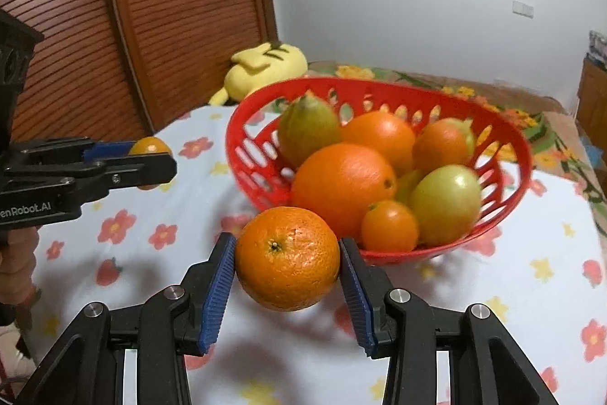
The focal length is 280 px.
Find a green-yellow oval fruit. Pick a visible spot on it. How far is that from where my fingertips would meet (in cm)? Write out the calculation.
Where the fingertips would meet: pixel (288, 244), depth ≈ 12.9 cm
Green-yellow oval fruit: pixel (309, 125), depth ≈ 22.1 cm
Forward = object depth - fingertip depth = 22.1 - 12.9 = 9.2 cm
Right of the fingertips ≈ 1.8 cm
Down from the fingertips ≈ -6.9 cm
Distance = sqrt(forward^2 + right^2 + down^2) = sqrt(9.2^2 + 1.8^2 + (-6.9)^2) = 11.6 cm
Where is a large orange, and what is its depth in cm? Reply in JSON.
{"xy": [287, 250], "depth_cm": 9.2}
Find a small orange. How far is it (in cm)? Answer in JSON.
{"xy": [390, 228], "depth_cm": 14.4}
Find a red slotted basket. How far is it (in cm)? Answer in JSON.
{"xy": [261, 172], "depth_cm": 23.0}
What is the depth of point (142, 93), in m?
0.76
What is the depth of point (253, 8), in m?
1.11
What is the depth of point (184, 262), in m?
0.23
